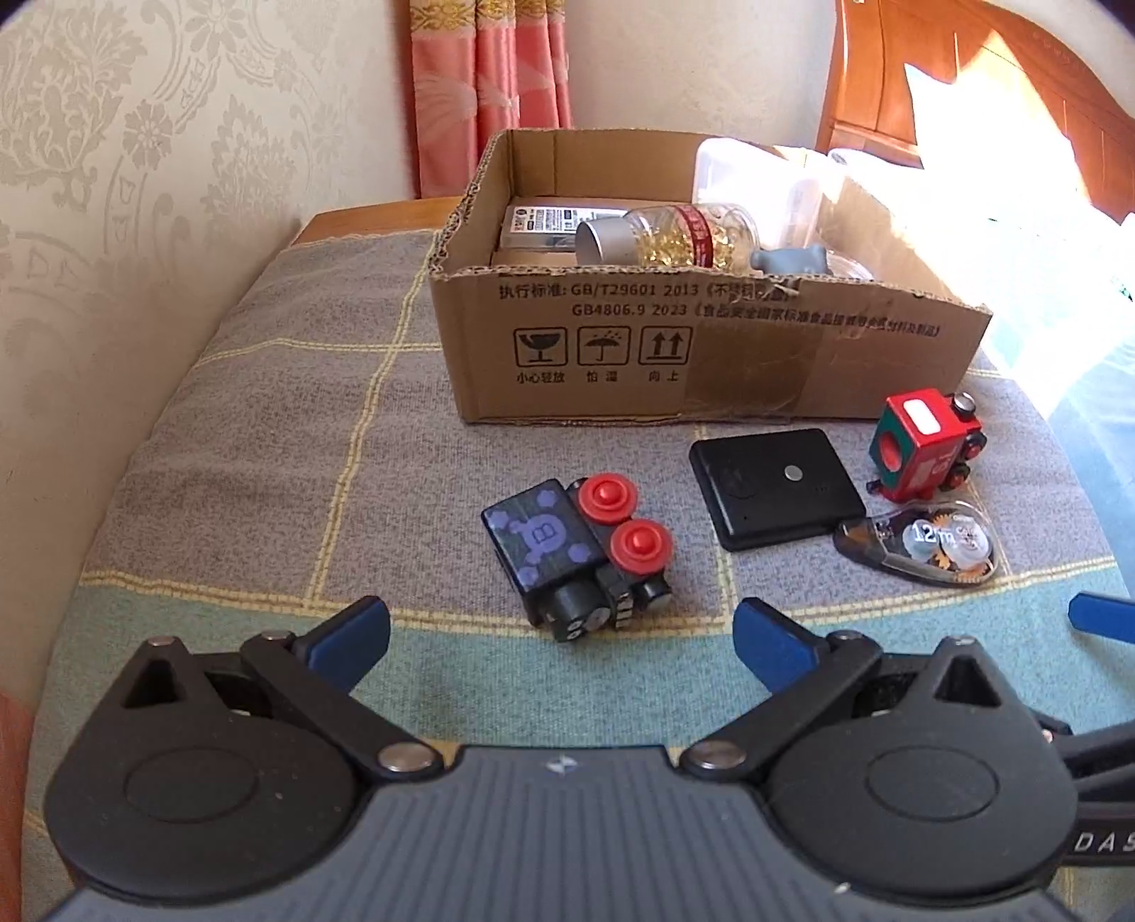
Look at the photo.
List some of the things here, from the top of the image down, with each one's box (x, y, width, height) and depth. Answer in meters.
- pink curtain: [411, 0, 160, 197]; 0.618 m
- cardboard box: [429, 130, 561, 292]; 0.197 m
- clear plastic container: [692, 138, 130, 112]; 0.278 m
- glass jar: [576, 204, 182, 69]; 0.244 m
- gray plastic object: [751, 243, 80, 31]; 0.231 m
- red toy train: [868, 389, 119, 114]; 0.168 m
- black square box: [690, 428, 175, 123]; 0.200 m
- black toy train: [482, 473, 192, 168]; 0.160 m
- correction tape: [834, 501, 167, 86]; 0.177 m
- gray plastic object: [49, 748, 1026, 174]; 0.047 m

